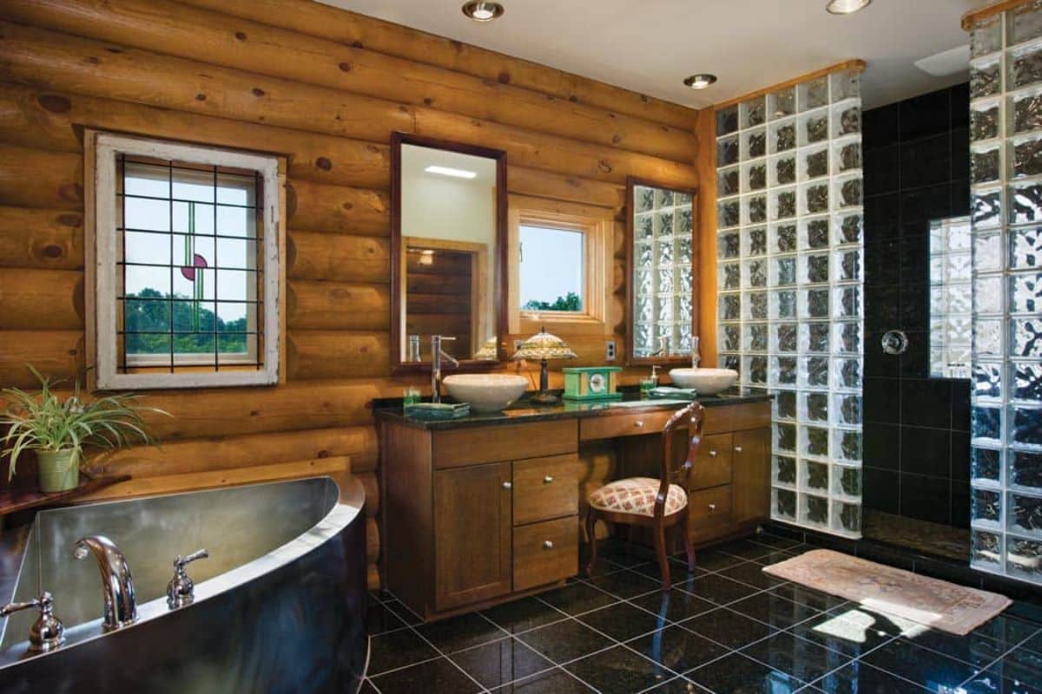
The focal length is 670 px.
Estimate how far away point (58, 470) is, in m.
2.182
